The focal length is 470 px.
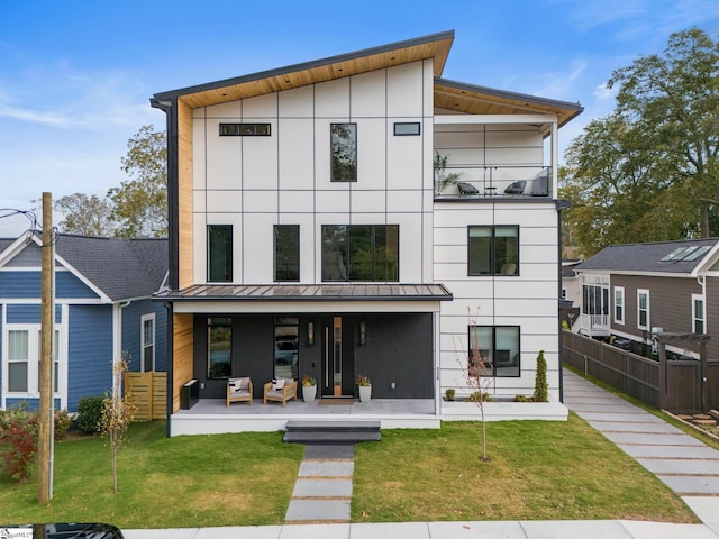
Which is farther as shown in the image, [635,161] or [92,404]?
[635,161]

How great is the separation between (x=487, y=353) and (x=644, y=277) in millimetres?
10718

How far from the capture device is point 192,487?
8508mm

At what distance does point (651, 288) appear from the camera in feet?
63.6

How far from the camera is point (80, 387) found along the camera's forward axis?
41.4 feet

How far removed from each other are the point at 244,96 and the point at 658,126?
1015 inches

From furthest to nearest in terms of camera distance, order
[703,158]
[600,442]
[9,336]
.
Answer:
[703,158] → [9,336] → [600,442]

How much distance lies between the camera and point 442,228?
1352cm

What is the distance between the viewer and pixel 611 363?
1666cm

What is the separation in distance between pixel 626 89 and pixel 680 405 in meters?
21.9

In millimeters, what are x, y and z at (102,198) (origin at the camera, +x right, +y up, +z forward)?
(-19232, 5344, 35312)

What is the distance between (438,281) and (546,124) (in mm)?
5942

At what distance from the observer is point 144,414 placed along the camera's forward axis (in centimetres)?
1305

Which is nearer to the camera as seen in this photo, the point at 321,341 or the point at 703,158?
the point at 321,341

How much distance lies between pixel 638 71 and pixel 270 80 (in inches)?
989

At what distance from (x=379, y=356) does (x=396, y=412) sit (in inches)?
70.7

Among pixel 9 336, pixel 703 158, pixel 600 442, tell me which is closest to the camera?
pixel 600 442

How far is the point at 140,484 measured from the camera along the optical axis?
28.4ft

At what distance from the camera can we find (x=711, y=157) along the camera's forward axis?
26.9 meters

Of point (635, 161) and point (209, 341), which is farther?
point (635, 161)

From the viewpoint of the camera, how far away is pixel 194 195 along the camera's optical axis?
1311 centimetres

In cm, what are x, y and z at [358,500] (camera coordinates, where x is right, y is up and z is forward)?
(-1, -392, 800)

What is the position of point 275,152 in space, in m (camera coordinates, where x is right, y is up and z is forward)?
(-2.33, 3.27, 13.12)
